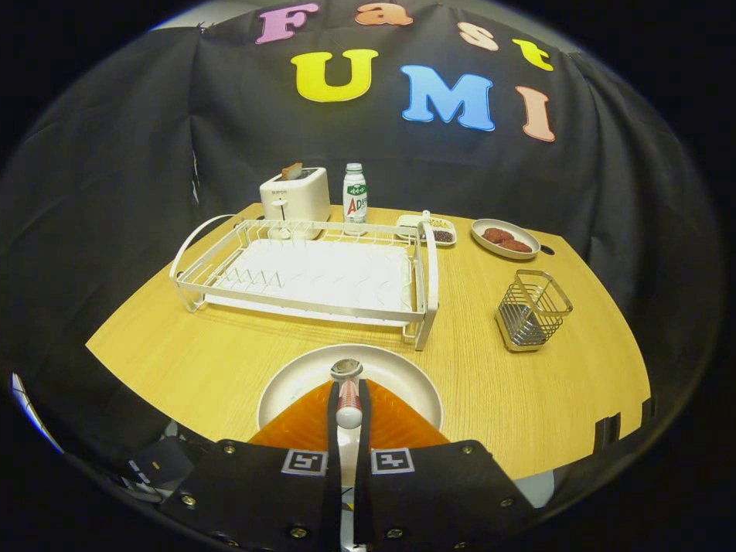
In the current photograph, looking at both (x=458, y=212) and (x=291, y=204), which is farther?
(x=458, y=212)

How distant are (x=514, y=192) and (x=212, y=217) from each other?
46.83 inches

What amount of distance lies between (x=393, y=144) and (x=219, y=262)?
28.82 inches

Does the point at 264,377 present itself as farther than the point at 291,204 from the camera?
No

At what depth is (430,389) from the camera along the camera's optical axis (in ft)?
0.813

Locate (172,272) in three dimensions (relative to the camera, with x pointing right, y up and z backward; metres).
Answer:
(-0.291, 0.010, -0.297)

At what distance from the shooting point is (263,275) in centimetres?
44.1

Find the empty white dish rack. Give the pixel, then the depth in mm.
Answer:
(308, 271), 467 mm

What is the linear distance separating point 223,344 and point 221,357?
0.098 feet

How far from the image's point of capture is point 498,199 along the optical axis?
86.9 cm

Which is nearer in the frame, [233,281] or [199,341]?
[199,341]

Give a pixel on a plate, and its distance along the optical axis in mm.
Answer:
[409, 376], 274 mm

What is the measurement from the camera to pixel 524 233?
64.5cm

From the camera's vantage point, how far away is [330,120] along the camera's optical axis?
0.751 m

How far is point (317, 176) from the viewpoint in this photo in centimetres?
55.2

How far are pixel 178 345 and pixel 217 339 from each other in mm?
76

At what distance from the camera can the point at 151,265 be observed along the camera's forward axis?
0.597 meters

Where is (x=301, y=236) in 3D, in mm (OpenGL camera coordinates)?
(-150, 104, -550)

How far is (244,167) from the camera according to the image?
2.654ft
